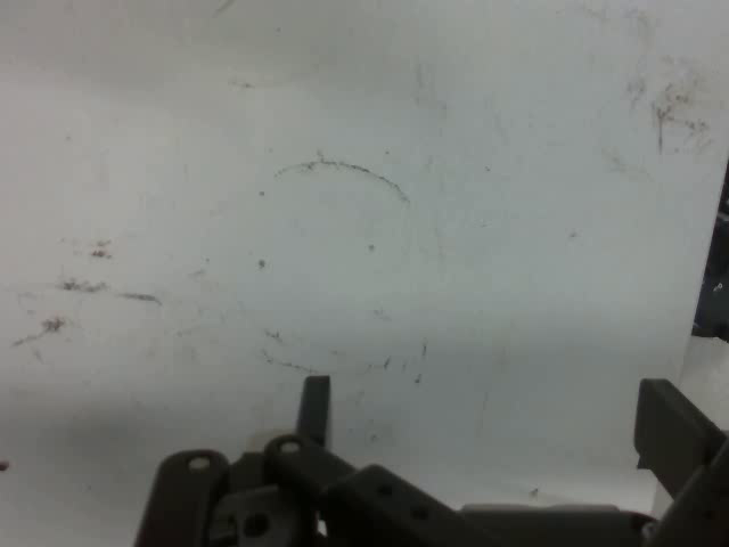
**Question:** The point at (42, 101) is how far from the camera in millimeters? Answer in JSON.
**Answer:** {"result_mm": 312}

**Question:** The point at (521, 123) is how far from the camera in millimeters? Answer in JSON.
**Answer:** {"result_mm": 326}

**Question:** The point at (260, 309) is how far from the camera in millimeters? Answer in JSON.
**Answer:** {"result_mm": 343}

